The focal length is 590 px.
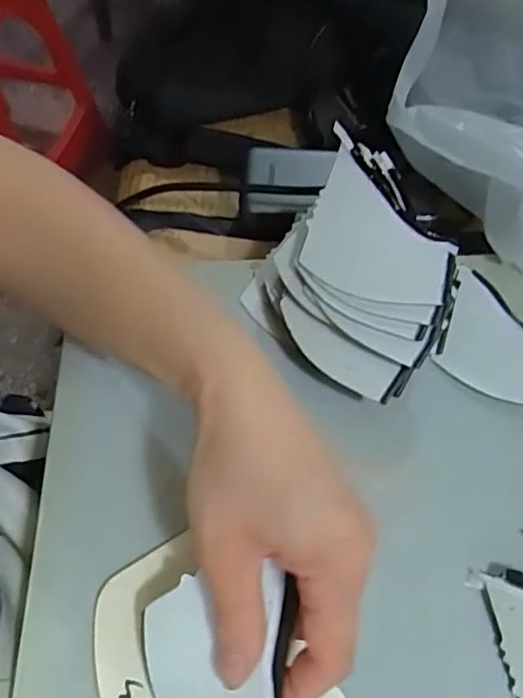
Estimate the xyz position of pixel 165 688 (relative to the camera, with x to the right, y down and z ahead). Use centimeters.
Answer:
(-4.0, 14.0, 23.9)

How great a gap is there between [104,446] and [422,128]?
24.7 centimetres

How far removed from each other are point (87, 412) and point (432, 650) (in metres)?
0.21

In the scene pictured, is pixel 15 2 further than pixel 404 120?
Yes

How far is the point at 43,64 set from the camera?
3.751ft

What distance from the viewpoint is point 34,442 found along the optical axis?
393 mm

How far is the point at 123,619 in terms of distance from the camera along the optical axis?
0.877ft

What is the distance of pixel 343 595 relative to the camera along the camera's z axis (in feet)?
0.68

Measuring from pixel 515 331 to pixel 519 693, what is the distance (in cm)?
18.7

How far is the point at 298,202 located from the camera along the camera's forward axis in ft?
1.22

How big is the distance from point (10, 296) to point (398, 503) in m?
0.22

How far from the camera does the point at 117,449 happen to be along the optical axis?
1.048ft

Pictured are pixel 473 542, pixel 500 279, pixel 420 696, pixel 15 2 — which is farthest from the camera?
pixel 15 2

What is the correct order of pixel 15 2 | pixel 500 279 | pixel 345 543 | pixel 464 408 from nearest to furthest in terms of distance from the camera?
pixel 345 543 → pixel 464 408 → pixel 500 279 → pixel 15 2

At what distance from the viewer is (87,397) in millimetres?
330

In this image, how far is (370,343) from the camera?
29.3 centimetres

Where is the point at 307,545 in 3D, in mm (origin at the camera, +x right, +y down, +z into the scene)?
(16, 71, 208)

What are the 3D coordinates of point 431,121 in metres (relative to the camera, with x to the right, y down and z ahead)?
(0.096, -0.128, 0.335)

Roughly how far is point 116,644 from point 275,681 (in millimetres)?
77

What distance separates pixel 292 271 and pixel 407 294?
0.206 feet

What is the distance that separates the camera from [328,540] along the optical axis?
0.683ft

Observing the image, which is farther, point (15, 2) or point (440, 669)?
point (15, 2)

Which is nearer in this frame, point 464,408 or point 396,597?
point 396,597
